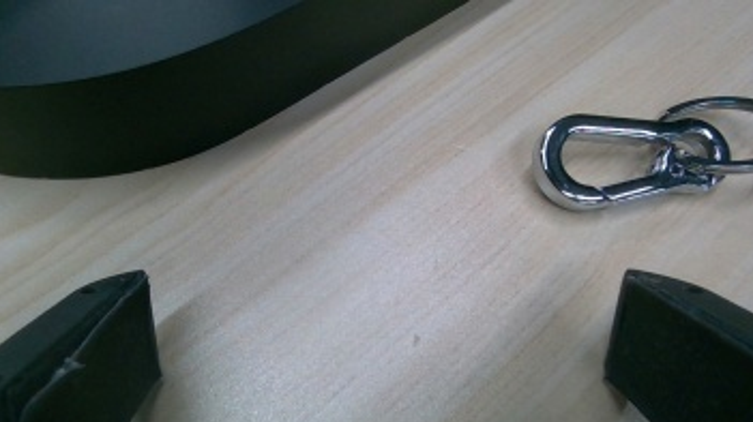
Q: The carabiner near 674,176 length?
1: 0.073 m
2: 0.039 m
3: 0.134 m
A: 2
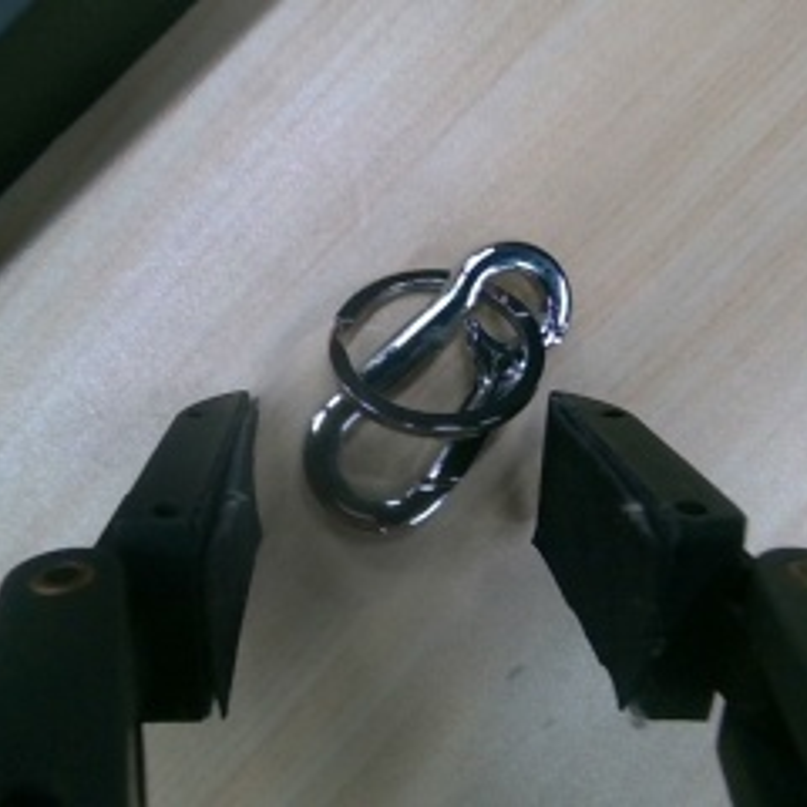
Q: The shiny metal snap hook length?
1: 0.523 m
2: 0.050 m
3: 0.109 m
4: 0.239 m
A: 2
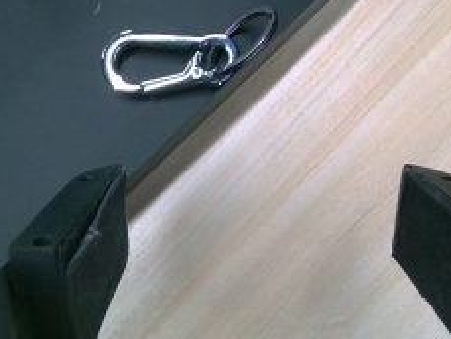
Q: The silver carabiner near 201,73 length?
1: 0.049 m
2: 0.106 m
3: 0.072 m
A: 1
